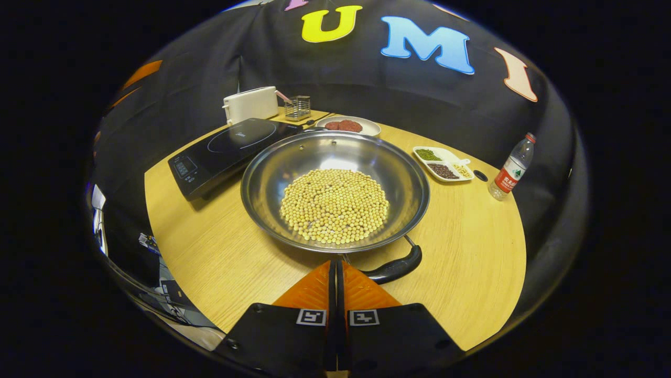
(1) What's the range from the camera to point (379, 226)? Report lengths in millimeters. Return JSON.
Solution: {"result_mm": 234}
(2) Let me check the distance from point (326, 221) to point (213, 224). Report lengths in millimeters. Return JSON.
Solution: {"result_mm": 194}
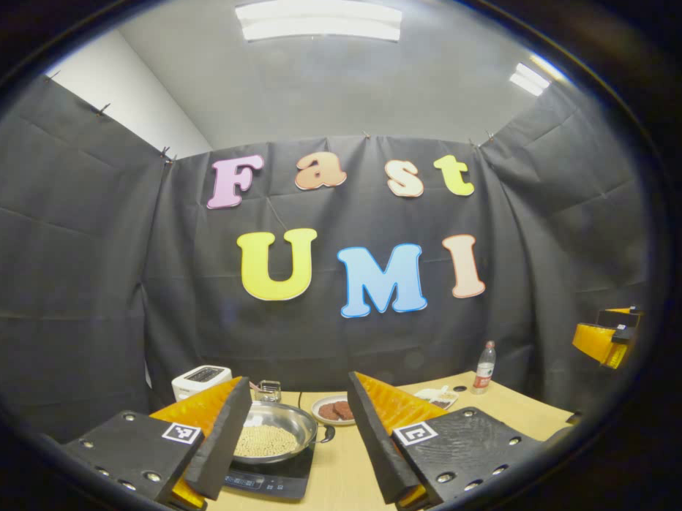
(3) What's the range from the camera to point (366, 167)? Report lengths in millimeters. Return JSON.
Solution: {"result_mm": 1167}
(4) Let me check the distance from point (167, 188) to point (181, 259). Report lengths in millimeters. Return JSON.
Solution: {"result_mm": 534}
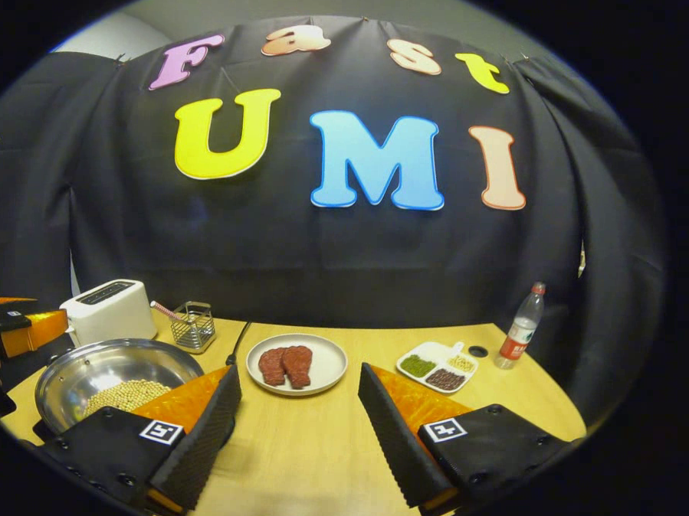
(5) What's the range from the camera to point (297, 288)? Report lengths in millimeters. Return JSON.
Solution: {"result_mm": 653}
(6) Let me check the distance from point (263, 216) to point (320, 316). Report lengths in millimeters. Return JSON.
Solution: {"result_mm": 352}
